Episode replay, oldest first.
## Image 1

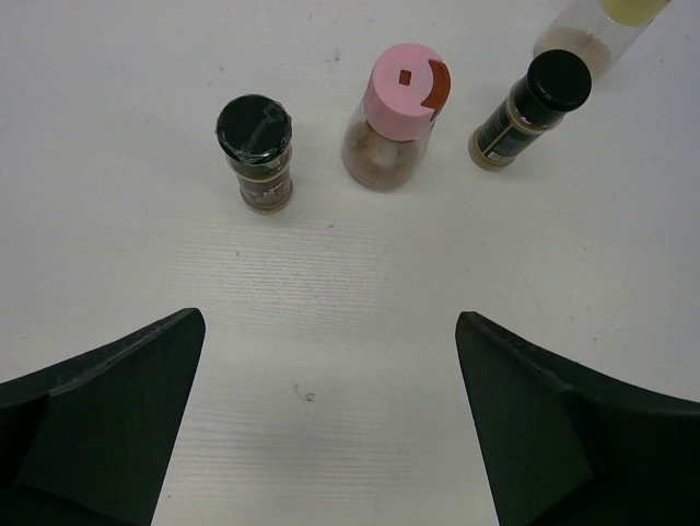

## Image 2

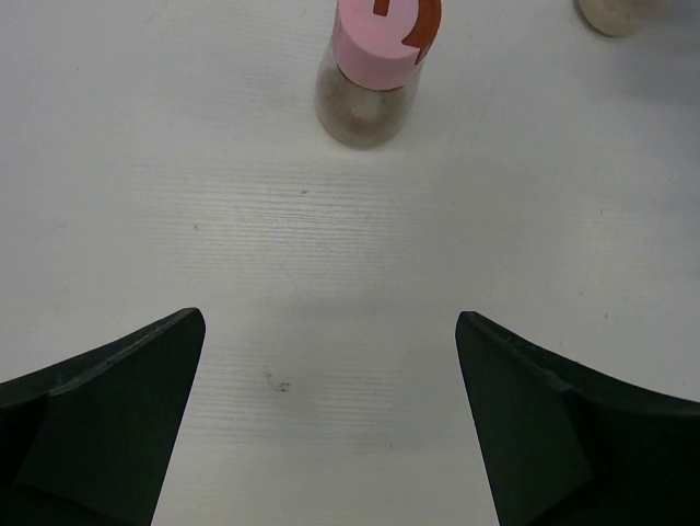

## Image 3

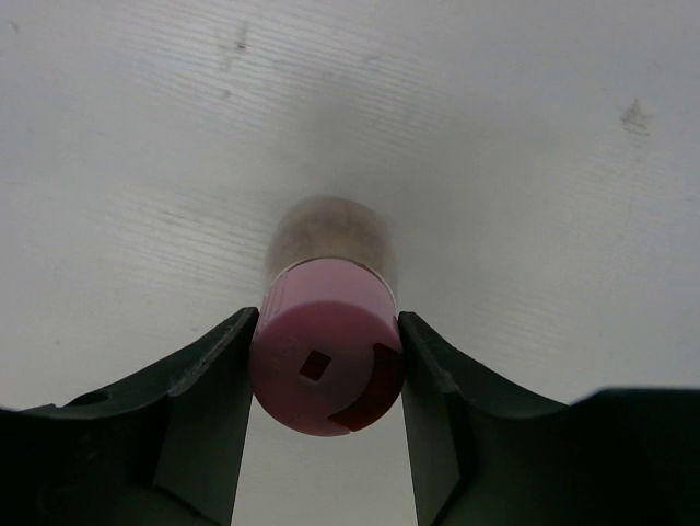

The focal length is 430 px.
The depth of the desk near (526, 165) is 8.4 in.
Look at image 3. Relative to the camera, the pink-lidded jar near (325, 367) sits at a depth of 4.8 in.
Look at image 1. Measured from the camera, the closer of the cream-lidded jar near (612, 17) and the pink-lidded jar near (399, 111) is the pink-lidded jar.
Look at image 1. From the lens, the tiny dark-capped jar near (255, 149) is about 9.0 in away.
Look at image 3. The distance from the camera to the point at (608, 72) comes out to 7.9 in.
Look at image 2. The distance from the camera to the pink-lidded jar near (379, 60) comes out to 7.3 in.
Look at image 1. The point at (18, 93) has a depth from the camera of 12.8 in.
